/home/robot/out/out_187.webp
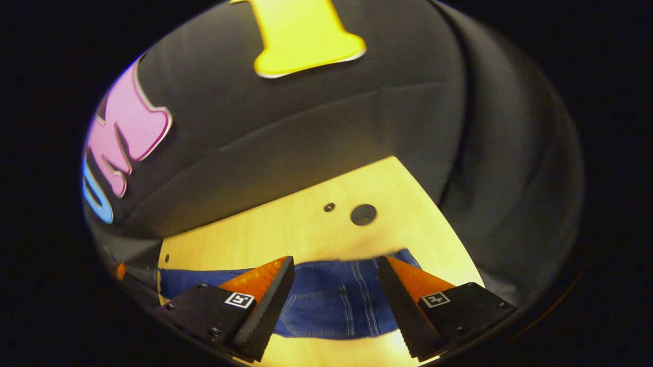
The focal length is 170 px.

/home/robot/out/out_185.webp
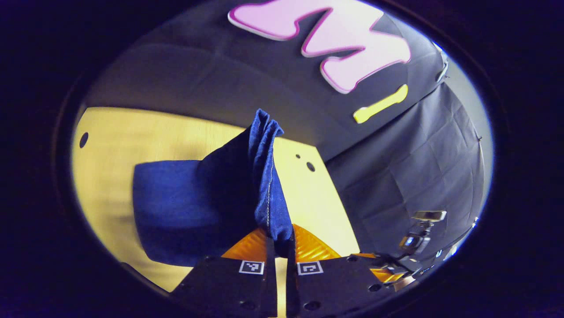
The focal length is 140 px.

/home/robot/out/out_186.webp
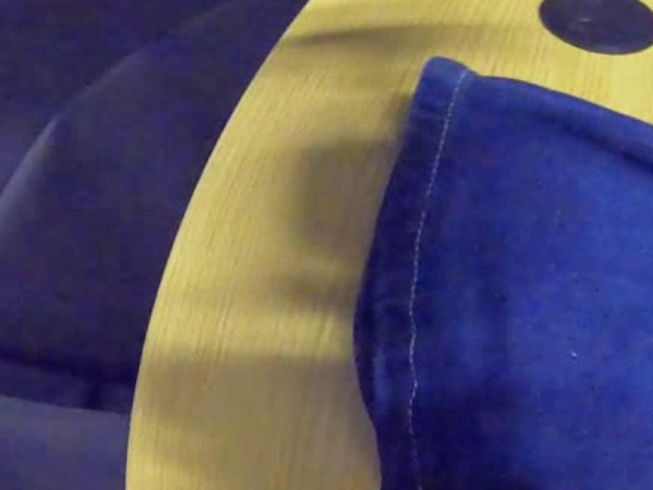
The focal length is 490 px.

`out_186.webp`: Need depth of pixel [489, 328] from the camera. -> Roughly 12.6 cm
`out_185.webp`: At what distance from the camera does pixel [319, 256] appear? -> Roughly 6.4 cm
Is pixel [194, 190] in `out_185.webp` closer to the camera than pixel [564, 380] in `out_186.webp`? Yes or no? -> No
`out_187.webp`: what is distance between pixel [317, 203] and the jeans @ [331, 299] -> Roughly 22.3 cm
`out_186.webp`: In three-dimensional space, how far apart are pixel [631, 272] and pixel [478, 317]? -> Roughly 4.8 cm
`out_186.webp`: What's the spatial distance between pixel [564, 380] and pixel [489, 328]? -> Roughly 2.7 cm
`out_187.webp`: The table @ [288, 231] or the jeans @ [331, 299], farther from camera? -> The table
